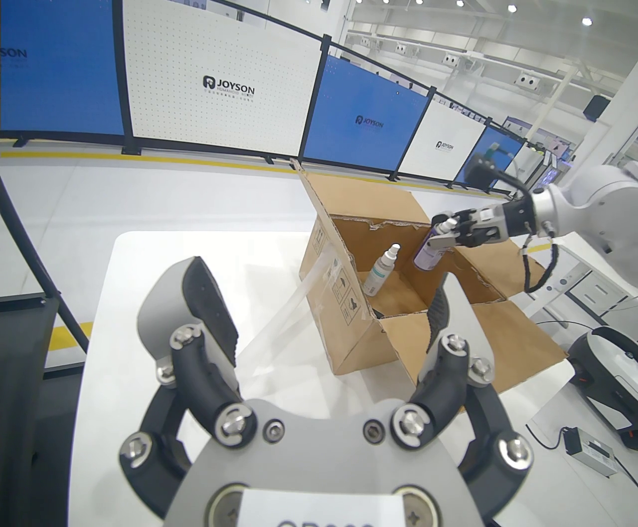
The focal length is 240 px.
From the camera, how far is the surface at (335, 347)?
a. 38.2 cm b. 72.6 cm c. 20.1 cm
a. 38.2 cm
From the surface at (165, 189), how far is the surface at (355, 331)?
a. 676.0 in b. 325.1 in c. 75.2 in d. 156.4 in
c. 75.2 in
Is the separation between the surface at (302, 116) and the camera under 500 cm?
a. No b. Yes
b. Yes
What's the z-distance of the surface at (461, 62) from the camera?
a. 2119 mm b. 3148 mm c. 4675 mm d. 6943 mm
c. 4675 mm
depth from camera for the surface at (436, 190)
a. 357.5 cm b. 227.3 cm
a. 357.5 cm
